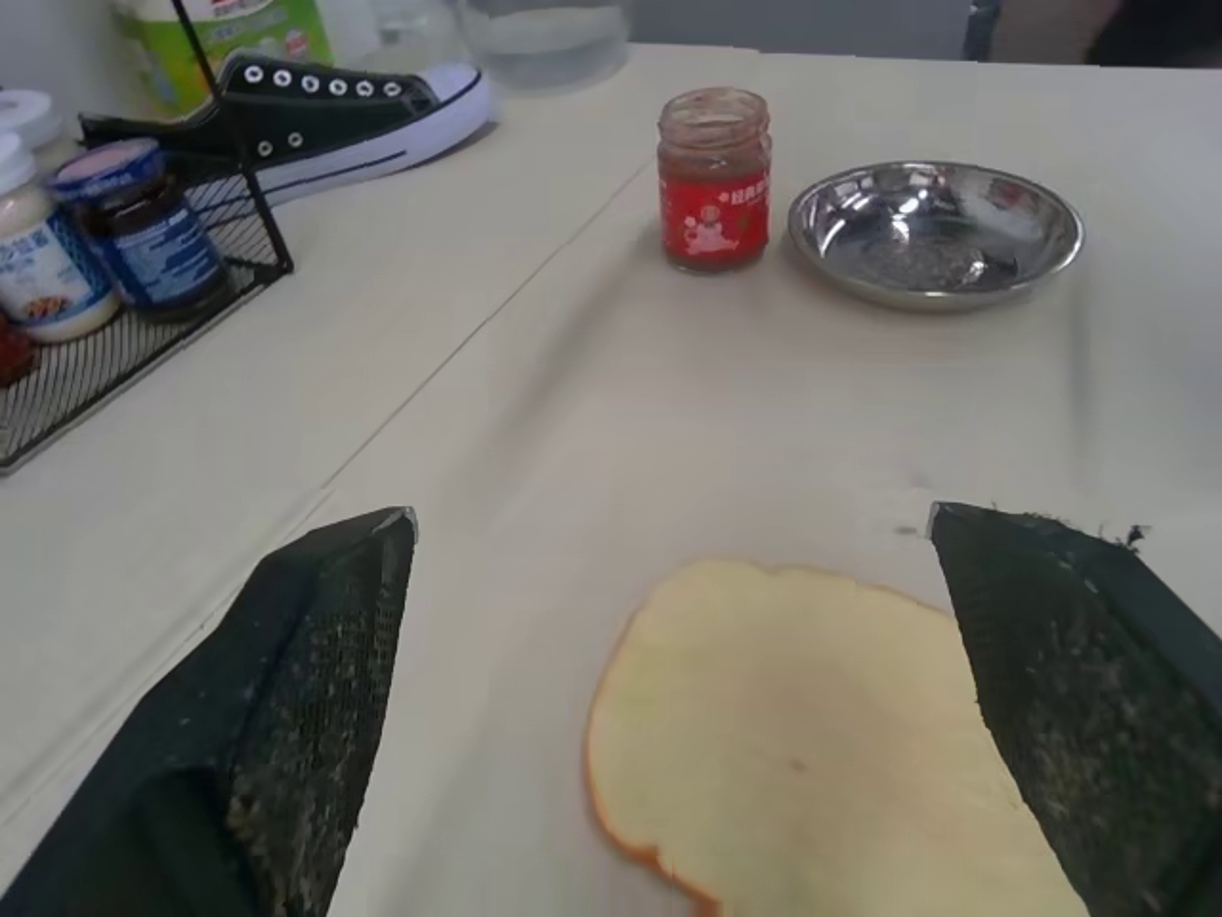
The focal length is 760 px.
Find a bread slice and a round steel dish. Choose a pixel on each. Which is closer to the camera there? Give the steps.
Bread slice: pixel (842, 736), depth: about 20.8 cm
Round steel dish: pixel (936, 230), depth: about 40.1 cm
Depths: 20.8 < 40.1
Closer: bread slice
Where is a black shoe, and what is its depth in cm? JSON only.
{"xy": [363, 107], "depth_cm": 52.4}
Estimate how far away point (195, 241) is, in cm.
40.8
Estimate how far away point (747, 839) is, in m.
0.19
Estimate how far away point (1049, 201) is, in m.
0.37
